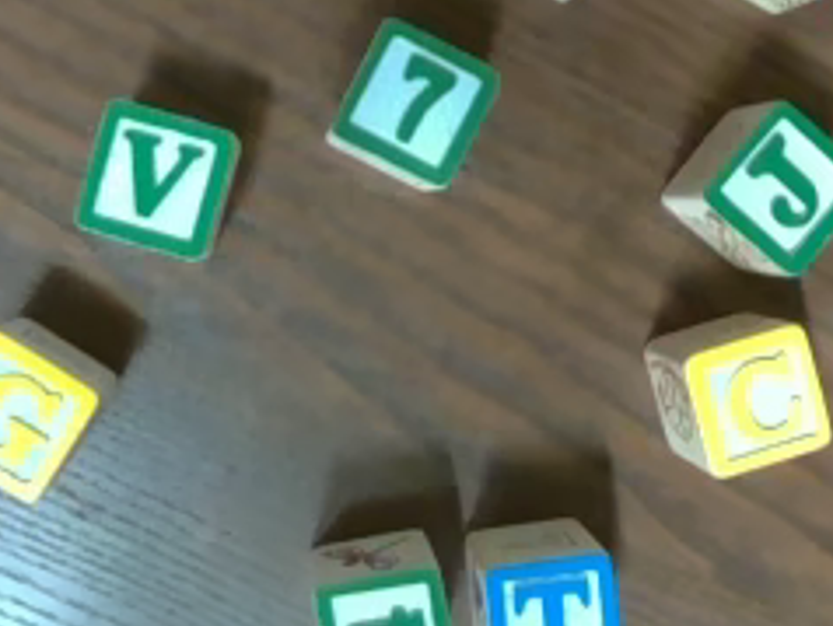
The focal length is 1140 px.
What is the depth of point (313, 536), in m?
0.292
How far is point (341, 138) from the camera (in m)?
0.257
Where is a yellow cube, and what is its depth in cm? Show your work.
Pixel: (736, 365)
Edges: (663, 414), (818, 373)
Apparent span = sqrt((818 - 663)**2 + (414 - 373)**2) = 160 px
Actual span ~ 3.7 cm
Distance = focal length * actual span / apparent span = 1140 * 3.7 / 160 = 26.4 cm
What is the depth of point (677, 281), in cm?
29.1
